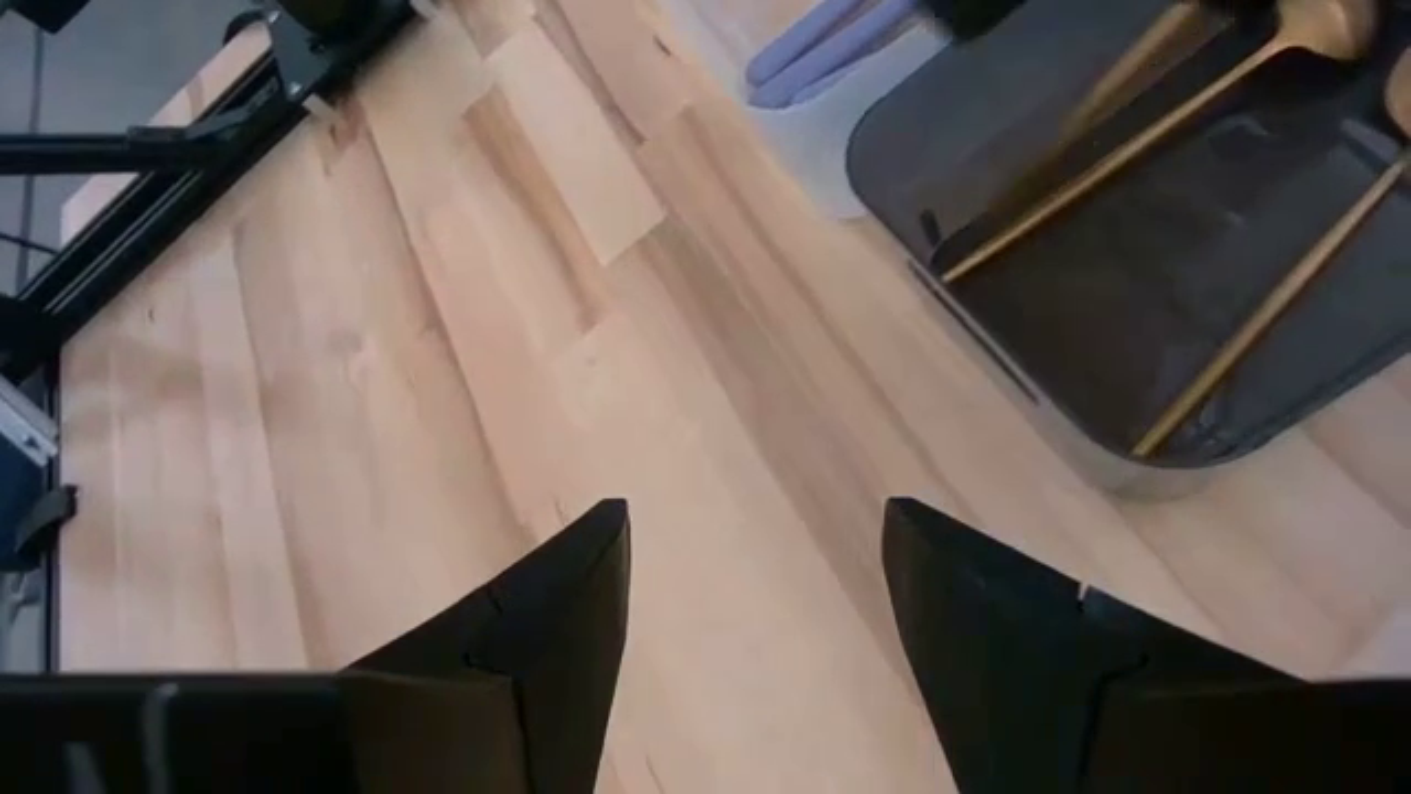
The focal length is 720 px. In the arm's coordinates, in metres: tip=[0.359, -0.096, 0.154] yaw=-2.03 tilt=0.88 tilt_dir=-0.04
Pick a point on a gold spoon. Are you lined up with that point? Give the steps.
Gold spoon: at (1310, 265)
Spot straight below the gripper: (937, 632)
Offset right in the image: about 0.132 m
Offset up in the image: about 0.106 m
Image right, in the arm's axes = (cos(yaw), sin(yaw)) = (cos(-2.03), sin(-2.03)) = (-0.443, -0.896)
Image up, in the arm's axes = (-sin(yaw), cos(yaw)) = (0.896, -0.443)
Move = offset right * image right + offset up * image up = 0.132 * (-0.443, -0.896) + 0.106 * (0.896, -0.443) = (0.037, -0.165) m
New position = tip + move = (0.359, -0.096) + (0.037, -0.165) = (0.396, -0.261) m
Distance to move = sqrt(0.037^2 + (-0.165)^2) = 0.169 m
Lined up (within 0.02 m)? 0.169 >= 0.02, so no
